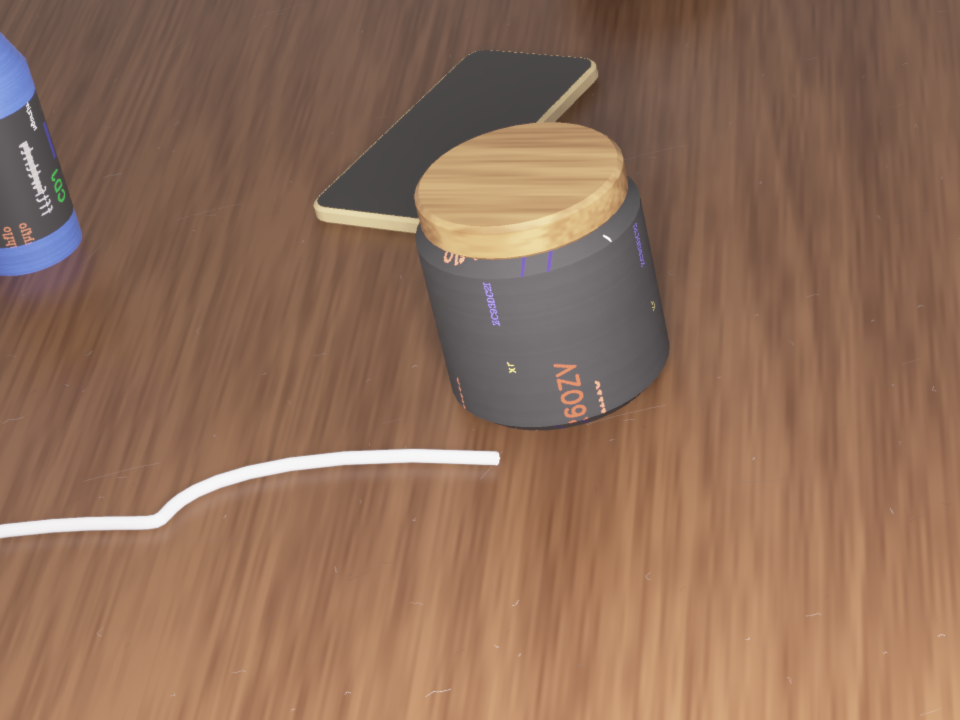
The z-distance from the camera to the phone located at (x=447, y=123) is 1.3m.
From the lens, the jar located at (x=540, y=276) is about 1.1m away.
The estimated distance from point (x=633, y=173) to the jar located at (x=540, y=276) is 0.2m.
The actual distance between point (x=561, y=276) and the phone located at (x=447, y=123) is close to 0.3m.
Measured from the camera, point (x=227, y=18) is 1.5m away.
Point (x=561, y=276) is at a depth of 1.1m.
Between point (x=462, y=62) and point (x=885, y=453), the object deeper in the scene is point (x=462, y=62).
